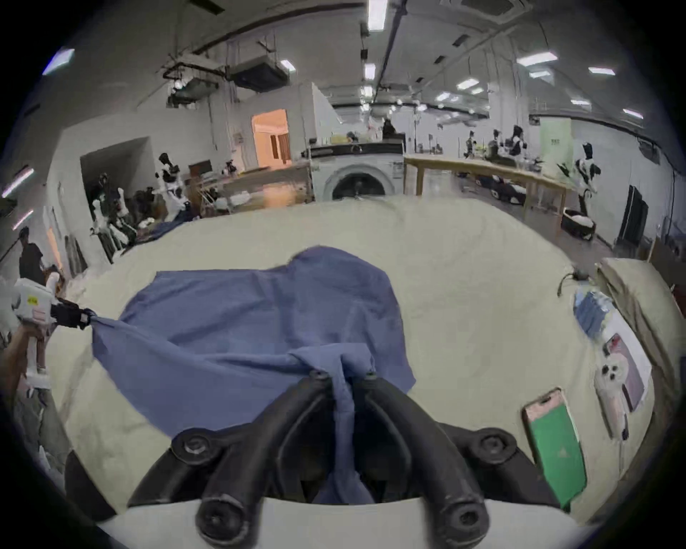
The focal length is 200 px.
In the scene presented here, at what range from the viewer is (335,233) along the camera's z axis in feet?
1.80

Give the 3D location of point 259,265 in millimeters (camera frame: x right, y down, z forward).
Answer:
(-192, -23, 443)

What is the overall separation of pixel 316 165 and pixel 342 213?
2.182 ft

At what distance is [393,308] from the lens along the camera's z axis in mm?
278

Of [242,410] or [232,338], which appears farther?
[232,338]

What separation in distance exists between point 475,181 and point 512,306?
220.69 inches

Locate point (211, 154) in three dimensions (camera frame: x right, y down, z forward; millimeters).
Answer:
(-3781, -3460, 4352)

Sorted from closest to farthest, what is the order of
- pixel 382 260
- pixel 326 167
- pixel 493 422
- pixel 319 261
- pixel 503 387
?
1. pixel 493 422
2. pixel 503 387
3. pixel 319 261
4. pixel 382 260
5. pixel 326 167

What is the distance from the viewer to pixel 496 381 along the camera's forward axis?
175mm

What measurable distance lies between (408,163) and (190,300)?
1.29m

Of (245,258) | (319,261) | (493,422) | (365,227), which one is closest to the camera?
(493,422)

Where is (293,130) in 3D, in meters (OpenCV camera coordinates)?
(-1.434, -4.211, 4.844)

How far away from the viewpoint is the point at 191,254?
0.56 m

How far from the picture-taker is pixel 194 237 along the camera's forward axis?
697 mm

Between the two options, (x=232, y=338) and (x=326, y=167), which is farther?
(x=326, y=167)

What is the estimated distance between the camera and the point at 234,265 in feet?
1.50

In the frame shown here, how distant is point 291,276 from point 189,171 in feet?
18.72

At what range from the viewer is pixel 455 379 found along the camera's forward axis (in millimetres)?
191

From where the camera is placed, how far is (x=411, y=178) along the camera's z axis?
1.19m

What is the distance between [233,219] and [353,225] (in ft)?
2.00

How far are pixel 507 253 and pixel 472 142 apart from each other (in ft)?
20.76

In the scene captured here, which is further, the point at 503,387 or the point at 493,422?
the point at 503,387

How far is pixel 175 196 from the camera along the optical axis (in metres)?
2.66
